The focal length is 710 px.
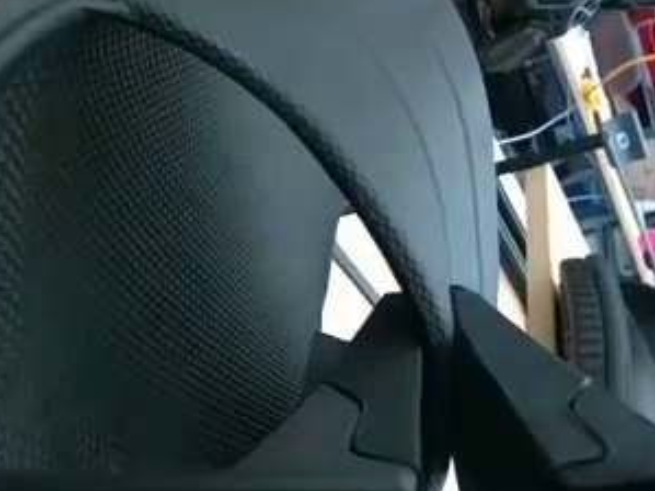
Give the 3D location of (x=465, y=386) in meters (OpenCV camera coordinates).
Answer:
(0.016, 0.016, 0.083)

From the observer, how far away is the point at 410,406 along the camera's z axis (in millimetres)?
69

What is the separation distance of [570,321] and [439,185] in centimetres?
18.0

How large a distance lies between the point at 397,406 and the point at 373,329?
0.068 ft

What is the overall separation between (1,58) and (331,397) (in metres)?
0.055

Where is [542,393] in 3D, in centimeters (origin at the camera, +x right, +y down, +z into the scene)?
(2.2, 1.5, 7.1)

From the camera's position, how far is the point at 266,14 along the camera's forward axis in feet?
0.311

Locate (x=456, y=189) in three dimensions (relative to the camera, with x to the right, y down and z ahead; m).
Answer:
(0.022, -0.009, 0.118)

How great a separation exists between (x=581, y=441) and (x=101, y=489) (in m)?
0.042

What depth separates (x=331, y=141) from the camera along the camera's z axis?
8.6 cm

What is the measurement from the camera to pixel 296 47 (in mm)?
94

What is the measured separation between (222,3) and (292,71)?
0.043ft

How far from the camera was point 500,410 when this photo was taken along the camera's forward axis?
0.231ft

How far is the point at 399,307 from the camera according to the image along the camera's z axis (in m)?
0.097

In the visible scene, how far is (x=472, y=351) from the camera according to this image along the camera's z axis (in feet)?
0.270

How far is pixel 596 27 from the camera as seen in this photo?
2591mm

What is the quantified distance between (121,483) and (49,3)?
0.227ft

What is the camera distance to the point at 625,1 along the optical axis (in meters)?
0.555
